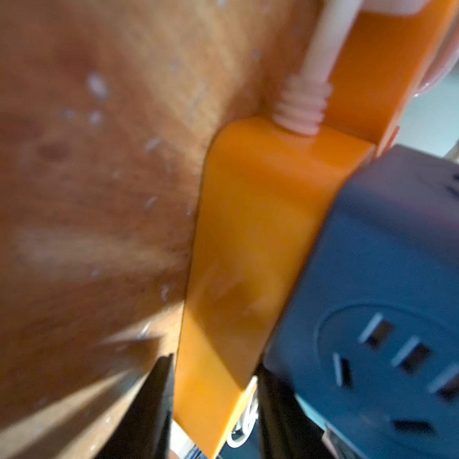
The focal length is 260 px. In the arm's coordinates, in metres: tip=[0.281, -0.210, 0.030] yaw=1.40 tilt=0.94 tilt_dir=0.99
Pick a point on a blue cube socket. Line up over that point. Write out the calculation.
Blue cube socket: pixel (422, 345)
Going straight down, the gripper lands at: (210, 367)
Offset right in the picture ≈ 0.020 m
Offset up in the picture ≈ 0.048 m
Picture right, in the arm's axes = (cos(yaw), sin(yaw)) = (cos(1.40), sin(1.40)) = (0.170, 0.985)
Picture up, in the arm's axes = (-sin(yaw), cos(yaw)) = (-0.985, 0.170)
Move = offset right × picture right + offset up × picture up = 0.020 × (0.170, 0.985) + 0.048 × (-0.985, 0.170) = (-0.044, 0.028) m
Target = tip + move = (0.281, -0.210) + (-0.044, 0.028) = (0.237, -0.182) m
Length of the move = √((-0.044)² + 0.028²) = 0.052 m
Lined up to begin with (within 0.02 m)? 0.052 ≥ 0.02, so no
